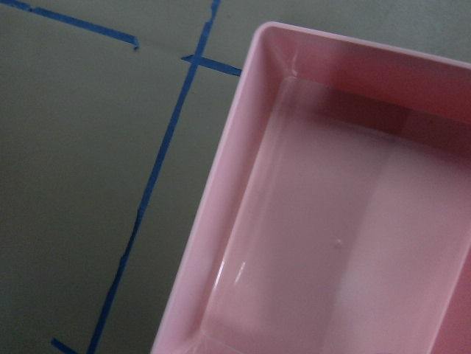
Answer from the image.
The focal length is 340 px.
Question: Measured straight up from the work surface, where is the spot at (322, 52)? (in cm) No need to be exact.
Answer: About 7 cm

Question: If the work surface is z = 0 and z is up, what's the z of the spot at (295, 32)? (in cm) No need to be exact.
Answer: About 10 cm

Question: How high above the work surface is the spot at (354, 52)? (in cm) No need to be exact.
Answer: About 8 cm

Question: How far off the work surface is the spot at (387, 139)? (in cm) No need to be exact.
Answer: About 0 cm

